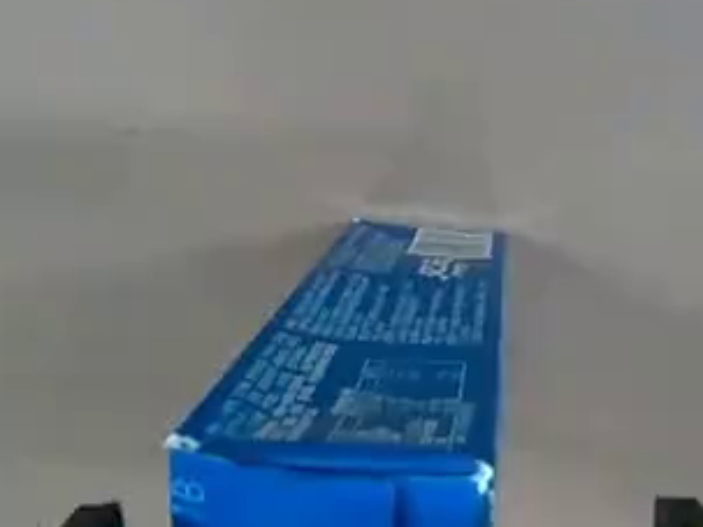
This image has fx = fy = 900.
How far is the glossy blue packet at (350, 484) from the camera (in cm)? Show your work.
Actual size ≈ 5.1 cm
Edges: (169, 480), (494, 488)
Apparent size = √((494 − 169)² + (488 − 480)²) = 325 px
Distance from the camera = focal length × actual size / apparent size = 900 × 5.1 / 325 = 14.1 cm
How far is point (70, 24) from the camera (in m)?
0.302
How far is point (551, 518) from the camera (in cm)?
32.8
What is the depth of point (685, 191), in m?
0.305
